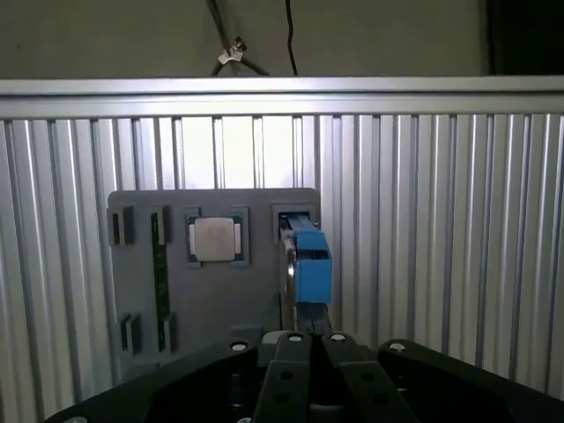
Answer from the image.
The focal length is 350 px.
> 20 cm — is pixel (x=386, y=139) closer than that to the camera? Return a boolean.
False
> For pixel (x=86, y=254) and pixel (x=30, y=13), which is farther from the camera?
pixel (x=30, y=13)
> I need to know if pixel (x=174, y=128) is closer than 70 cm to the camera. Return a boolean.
True
